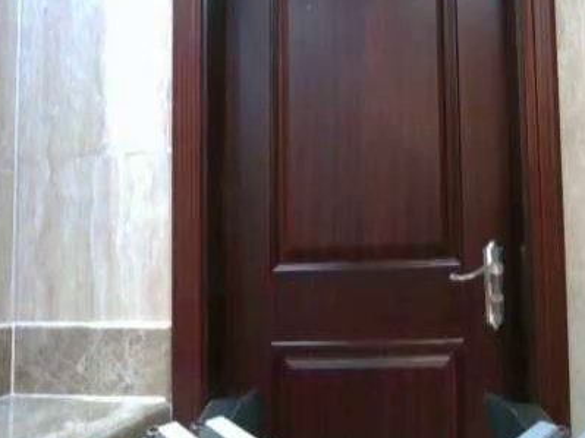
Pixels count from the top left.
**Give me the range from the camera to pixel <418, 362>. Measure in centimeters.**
103.5 centimeters

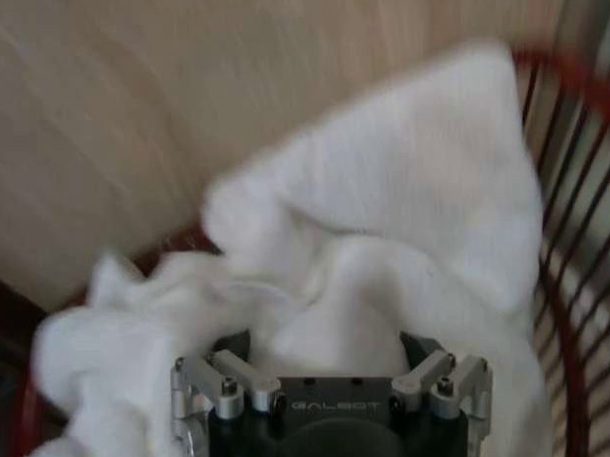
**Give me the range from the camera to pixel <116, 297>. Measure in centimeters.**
19.0 centimeters

